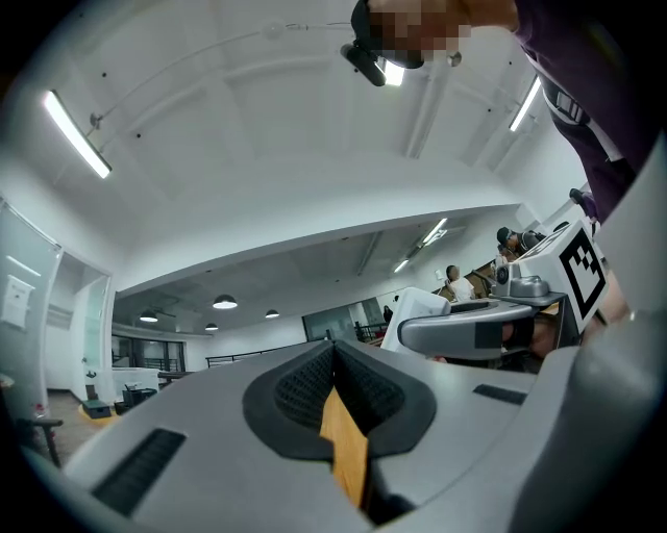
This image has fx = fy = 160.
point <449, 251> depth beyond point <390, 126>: 3.54 metres
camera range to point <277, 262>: 4.95 metres
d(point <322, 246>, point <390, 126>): 3.57 metres
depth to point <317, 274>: 6.49 metres
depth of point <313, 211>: 1.91 metres
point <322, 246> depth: 4.88 metres
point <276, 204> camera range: 1.95 metres
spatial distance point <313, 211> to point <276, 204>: 0.52 metres
